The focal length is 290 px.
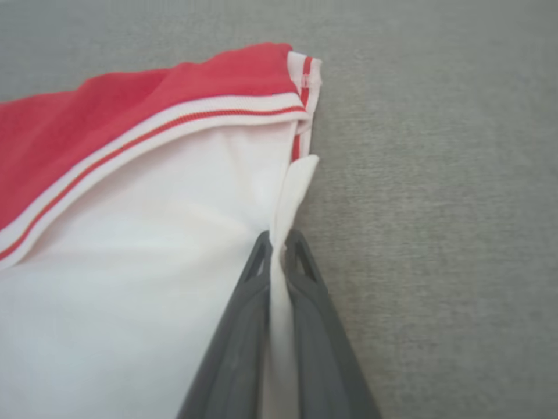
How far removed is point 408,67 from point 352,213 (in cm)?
9.5

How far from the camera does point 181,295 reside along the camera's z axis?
101 mm

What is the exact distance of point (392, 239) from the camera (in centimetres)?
10.2

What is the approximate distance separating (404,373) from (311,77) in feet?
0.428

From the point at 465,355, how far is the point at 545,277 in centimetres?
4.1

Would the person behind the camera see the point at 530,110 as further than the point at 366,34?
No

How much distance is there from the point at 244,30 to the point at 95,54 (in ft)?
0.304

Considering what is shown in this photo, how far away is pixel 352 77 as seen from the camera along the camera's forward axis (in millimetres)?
148

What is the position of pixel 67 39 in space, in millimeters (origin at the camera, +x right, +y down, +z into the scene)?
(-142, -114, 198)

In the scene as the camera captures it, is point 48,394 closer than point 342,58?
Yes

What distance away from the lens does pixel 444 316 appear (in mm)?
88

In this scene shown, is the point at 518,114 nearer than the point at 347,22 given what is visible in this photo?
Yes

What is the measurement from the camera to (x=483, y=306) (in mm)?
88

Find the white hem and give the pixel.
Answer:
[290,175]

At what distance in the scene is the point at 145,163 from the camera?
0.126 meters

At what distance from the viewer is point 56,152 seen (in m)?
0.128

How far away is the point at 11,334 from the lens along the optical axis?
0.102 metres

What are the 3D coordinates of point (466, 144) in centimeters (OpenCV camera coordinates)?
(8.1, -2.8, 12.1)
